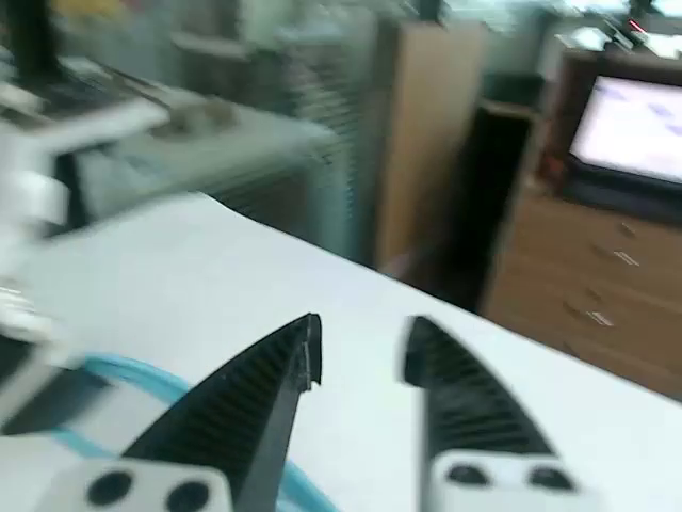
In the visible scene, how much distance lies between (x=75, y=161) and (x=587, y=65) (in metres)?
1.077

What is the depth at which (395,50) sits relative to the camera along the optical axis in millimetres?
1152

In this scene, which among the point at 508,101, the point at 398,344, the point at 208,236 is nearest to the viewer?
the point at 398,344

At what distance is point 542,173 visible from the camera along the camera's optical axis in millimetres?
1252

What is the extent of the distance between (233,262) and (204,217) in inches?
5.76

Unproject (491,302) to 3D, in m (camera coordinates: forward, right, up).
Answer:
(1.440, 0.421, -0.138)

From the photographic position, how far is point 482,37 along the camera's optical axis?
1441 mm

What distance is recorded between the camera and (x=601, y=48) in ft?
3.404

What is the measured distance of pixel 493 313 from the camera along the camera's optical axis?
1454mm

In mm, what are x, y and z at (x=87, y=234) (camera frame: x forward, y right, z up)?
(684, -374, 31)

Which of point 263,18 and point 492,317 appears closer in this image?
point 263,18

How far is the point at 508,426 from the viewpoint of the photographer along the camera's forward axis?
0.092m

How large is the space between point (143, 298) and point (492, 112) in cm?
147.8

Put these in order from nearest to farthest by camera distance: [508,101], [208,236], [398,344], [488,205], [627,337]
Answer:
1. [398,344]
2. [208,236]
3. [627,337]
4. [508,101]
5. [488,205]

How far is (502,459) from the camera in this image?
0.265ft

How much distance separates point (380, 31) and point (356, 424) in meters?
0.948

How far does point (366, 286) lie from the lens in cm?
60.3

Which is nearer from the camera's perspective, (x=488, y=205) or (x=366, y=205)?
(x=366, y=205)

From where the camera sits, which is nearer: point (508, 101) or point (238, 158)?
point (238, 158)

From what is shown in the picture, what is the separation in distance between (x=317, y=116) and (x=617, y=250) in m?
0.798

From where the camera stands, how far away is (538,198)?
122.6 cm

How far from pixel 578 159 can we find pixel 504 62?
0.564 metres

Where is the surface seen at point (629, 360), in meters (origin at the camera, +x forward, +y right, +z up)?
(1.306, 0.753, -0.281)
